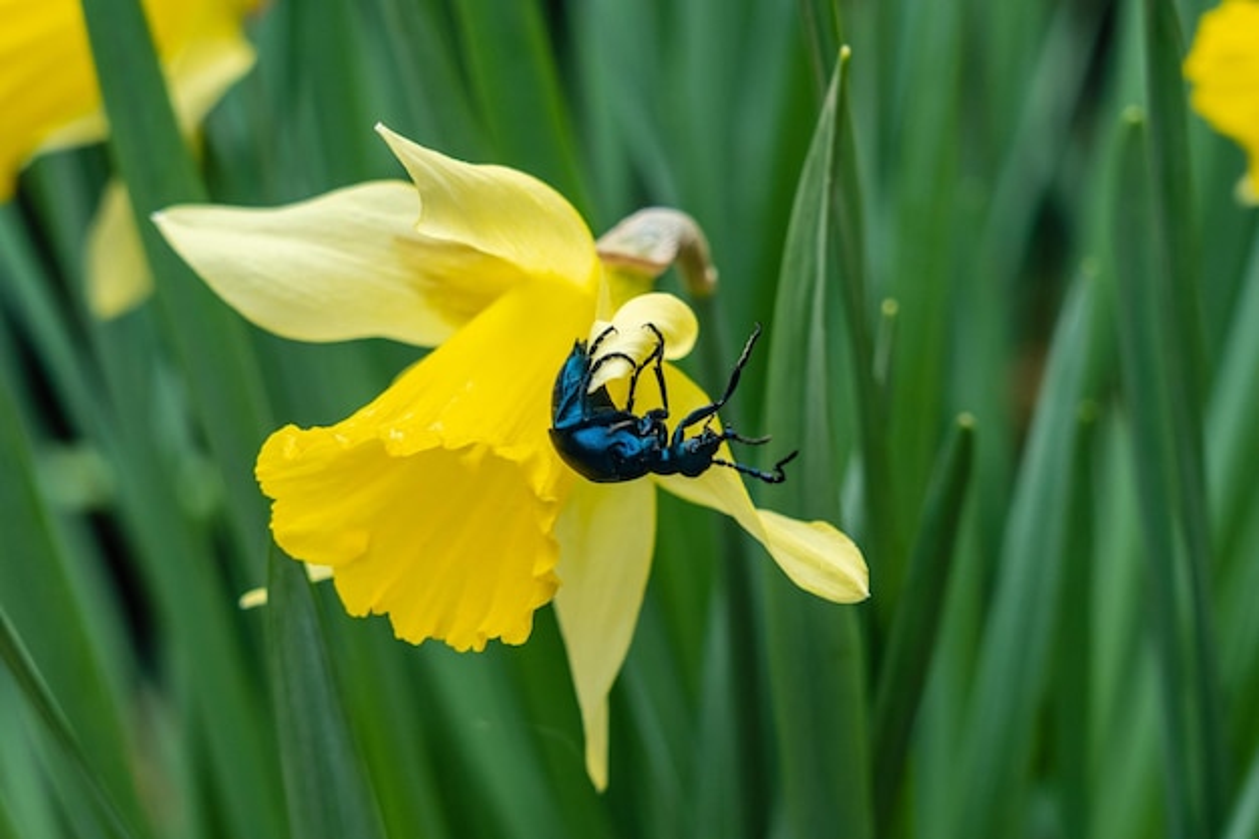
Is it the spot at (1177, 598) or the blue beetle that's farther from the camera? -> The spot at (1177, 598).
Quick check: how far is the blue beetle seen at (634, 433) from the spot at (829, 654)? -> 4.4 centimetres.
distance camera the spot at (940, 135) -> 40.3 centimetres.
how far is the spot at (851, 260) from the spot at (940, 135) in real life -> 9.0 centimetres.
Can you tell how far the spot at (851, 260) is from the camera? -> 32.0 centimetres.
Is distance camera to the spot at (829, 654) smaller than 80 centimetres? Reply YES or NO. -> YES.
